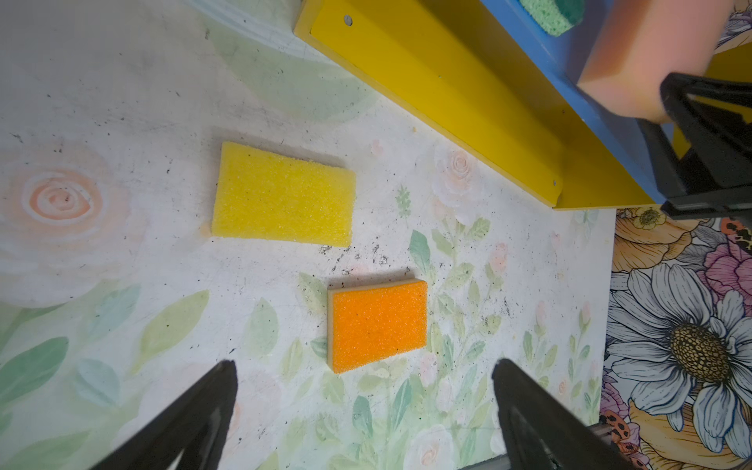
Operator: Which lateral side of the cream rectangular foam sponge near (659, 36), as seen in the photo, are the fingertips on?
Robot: left
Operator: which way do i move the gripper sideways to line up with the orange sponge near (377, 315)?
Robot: right
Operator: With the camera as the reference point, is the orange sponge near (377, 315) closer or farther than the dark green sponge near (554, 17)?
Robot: farther
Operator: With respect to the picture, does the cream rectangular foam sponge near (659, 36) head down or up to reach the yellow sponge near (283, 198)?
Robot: down
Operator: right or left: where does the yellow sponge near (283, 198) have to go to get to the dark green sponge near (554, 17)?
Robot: right
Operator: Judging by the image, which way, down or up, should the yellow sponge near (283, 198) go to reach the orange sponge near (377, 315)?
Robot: down
